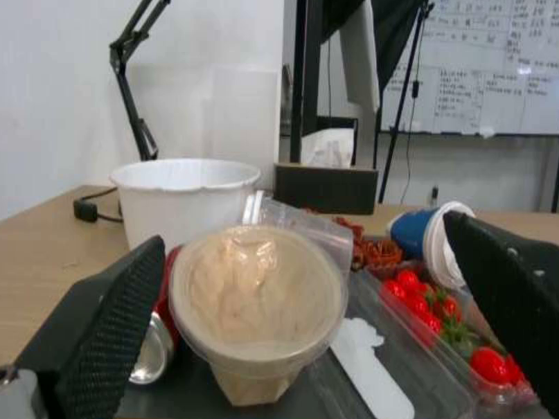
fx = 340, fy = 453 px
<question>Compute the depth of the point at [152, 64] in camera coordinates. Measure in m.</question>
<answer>It's 0.78 m away.</answer>
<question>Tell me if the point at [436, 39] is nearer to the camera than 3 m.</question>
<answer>yes</answer>
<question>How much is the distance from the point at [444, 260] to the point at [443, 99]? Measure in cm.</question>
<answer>roughly 246 cm</answer>
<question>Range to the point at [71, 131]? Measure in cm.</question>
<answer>The point at [71, 131] sits about 80 cm away.</answer>
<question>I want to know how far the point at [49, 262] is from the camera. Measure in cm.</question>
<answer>About 45 cm from the camera.</answer>
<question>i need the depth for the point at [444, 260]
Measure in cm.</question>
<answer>Around 42 cm.</answer>
